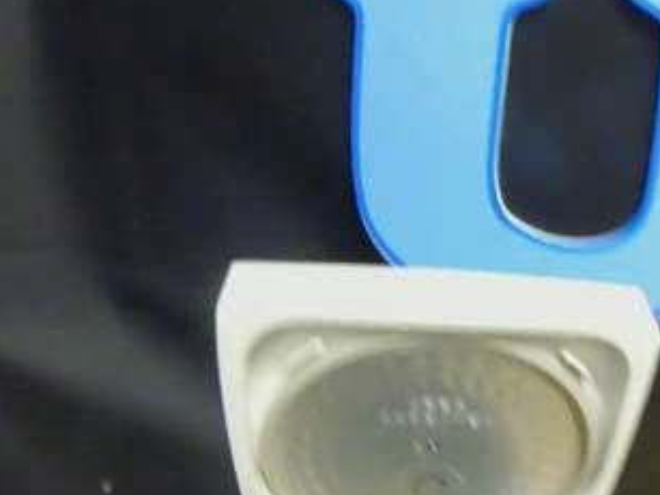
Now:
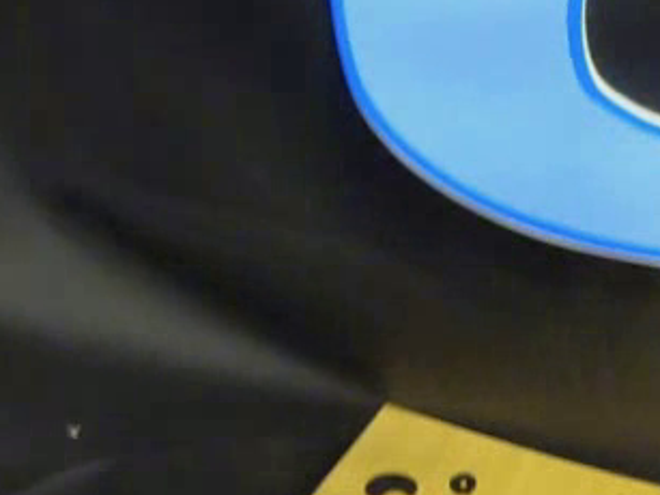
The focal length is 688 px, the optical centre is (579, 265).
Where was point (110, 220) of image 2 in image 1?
[168, 313]
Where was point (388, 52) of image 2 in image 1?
[382, 197]
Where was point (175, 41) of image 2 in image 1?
[241, 184]
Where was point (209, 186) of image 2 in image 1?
hidden
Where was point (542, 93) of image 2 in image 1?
[473, 221]
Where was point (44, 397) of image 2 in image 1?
[87, 455]
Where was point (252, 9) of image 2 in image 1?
[297, 166]
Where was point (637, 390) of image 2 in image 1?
hidden
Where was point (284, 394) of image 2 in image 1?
hidden
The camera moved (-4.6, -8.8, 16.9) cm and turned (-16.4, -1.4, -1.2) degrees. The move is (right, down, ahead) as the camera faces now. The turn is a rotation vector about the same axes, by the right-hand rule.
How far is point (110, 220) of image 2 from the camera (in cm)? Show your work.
In image 1: (168, 313)
Lens distortion: too large to triangulate
Estimated depth ≈ 41.9 cm
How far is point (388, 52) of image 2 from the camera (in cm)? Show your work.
In image 1: (382, 197)
Lens distortion: too large to triangulate
Estimated depth ≈ 27.9 cm
